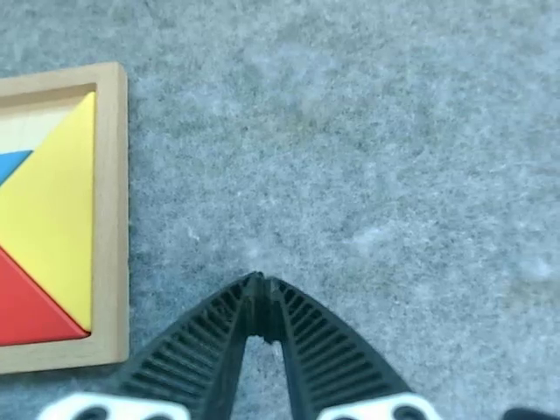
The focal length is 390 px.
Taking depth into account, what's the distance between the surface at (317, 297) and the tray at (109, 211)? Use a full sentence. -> The Euclidean distance from the surface at (317, 297) to the tray at (109, 211) measures 3.3 inches.
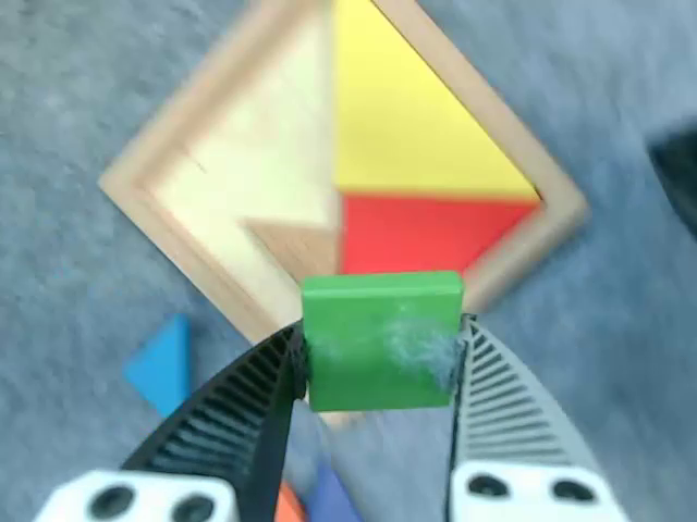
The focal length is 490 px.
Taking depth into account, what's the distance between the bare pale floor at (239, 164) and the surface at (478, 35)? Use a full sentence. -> The Euclidean distance from the bare pale floor at (239, 164) to the surface at (478, 35) measures 3.7 inches.
